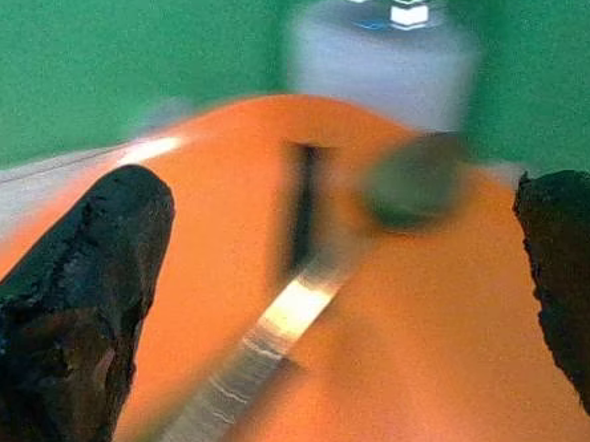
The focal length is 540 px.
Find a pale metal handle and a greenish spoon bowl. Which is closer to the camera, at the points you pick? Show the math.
Pale metal handle: at (261, 343), depth ~ 17.0 cm
Greenish spoon bowl: at (415, 177), depth ~ 22.0 cm
Comparison: 17.0 < 22.0
Closer to the camera: pale metal handle
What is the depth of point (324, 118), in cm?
25.1
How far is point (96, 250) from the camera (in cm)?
7.2
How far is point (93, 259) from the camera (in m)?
0.07
